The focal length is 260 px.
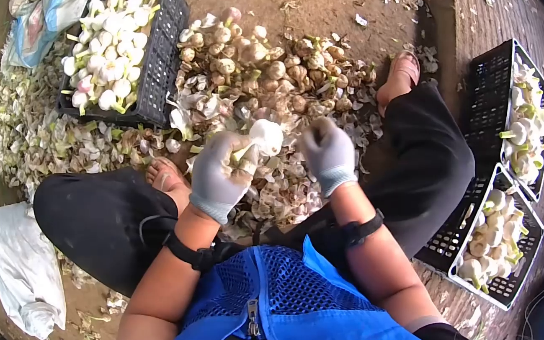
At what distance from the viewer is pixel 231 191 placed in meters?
0.337

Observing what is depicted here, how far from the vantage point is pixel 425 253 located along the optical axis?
1.835 ft

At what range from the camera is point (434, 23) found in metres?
0.771

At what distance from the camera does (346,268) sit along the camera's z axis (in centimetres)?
39.5

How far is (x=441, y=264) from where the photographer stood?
1.574ft

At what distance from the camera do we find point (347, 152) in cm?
39.2

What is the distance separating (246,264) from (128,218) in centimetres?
22.1

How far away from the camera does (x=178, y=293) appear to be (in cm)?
31.5

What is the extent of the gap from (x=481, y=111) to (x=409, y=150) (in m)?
0.406

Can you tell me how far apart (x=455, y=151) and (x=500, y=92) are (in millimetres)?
430

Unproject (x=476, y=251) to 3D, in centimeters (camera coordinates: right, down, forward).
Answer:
(54.1, 23.2, 49.8)

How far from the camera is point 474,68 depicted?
654 millimetres

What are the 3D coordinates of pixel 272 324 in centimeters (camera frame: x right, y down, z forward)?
(0.1, 14.2, 20.5)

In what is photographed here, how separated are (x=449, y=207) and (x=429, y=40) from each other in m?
0.772

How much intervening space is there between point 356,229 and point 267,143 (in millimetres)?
180

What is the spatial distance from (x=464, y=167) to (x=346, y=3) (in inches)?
29.09

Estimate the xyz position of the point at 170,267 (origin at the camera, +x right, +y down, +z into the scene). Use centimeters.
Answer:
(-14.2, 14.0, 32.6)

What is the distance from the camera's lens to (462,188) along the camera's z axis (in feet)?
1.153
